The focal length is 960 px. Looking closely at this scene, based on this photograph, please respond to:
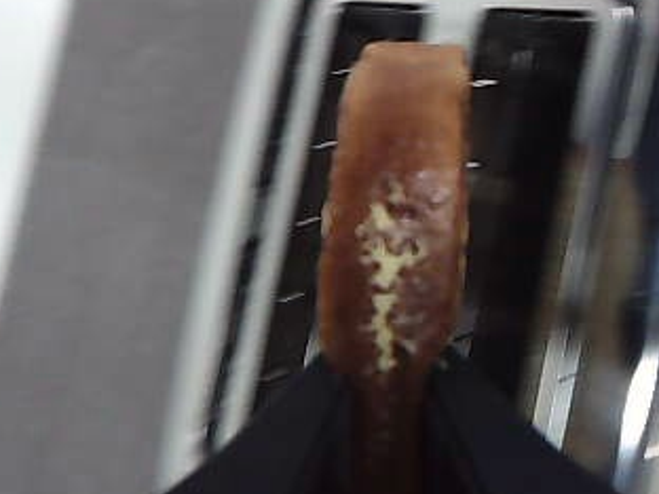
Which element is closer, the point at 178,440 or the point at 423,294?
the point at 423,294

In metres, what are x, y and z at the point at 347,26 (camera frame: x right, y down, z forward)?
(0.006, -0.071, 0.305)

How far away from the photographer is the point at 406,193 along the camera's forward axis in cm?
10.7

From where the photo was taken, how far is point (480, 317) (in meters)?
0.261

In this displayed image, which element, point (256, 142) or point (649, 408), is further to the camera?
point (256, 142)

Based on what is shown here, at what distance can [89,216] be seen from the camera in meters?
0.646

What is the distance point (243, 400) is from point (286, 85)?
0.102 metres

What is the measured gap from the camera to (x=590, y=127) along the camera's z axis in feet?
0.799

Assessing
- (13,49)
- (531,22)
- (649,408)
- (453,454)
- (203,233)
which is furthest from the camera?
(13,49)

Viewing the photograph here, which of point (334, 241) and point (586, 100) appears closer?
point (334, 241)

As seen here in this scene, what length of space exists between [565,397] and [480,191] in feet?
0.207

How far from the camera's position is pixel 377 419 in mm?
113

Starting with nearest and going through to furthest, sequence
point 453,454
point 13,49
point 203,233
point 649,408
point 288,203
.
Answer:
point 453,454 → point 649,408 → point 288,203 → point 203,233 → point 13,49

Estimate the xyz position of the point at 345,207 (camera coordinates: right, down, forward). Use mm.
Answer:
(2, -4, 110)

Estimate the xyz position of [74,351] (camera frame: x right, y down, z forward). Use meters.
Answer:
(-0.165, 0.067, 0.643)

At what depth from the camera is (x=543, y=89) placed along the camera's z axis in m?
0.256

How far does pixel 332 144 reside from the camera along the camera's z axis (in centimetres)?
31.3

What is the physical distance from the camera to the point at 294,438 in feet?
0.331

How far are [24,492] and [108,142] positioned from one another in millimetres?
237

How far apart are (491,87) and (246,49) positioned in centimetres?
32.7

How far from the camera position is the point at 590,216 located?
24.1 centimetres

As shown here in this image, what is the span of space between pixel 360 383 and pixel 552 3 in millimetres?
174
